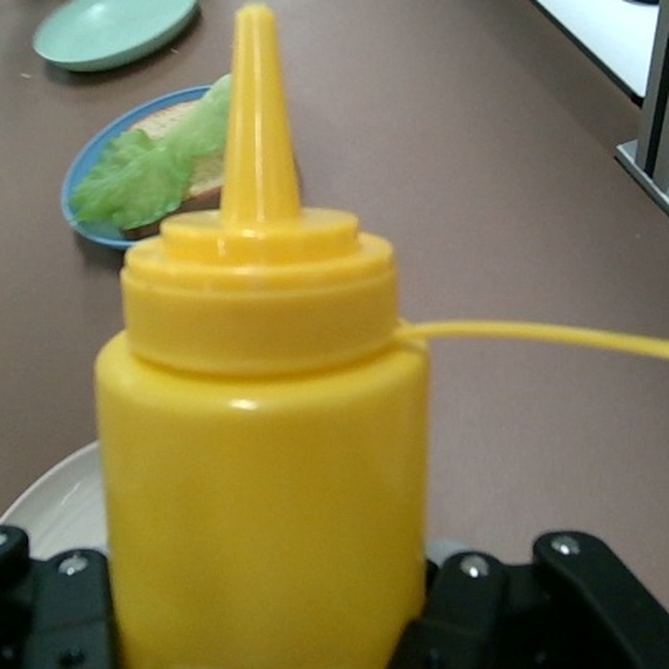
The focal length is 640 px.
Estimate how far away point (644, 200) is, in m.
0.438
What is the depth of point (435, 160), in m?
0.509
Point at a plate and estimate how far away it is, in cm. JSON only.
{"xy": [123, 20], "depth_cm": 78.2}
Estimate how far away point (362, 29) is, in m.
0.670
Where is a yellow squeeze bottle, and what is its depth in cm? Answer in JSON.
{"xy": [263, 387], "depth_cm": 8.4}
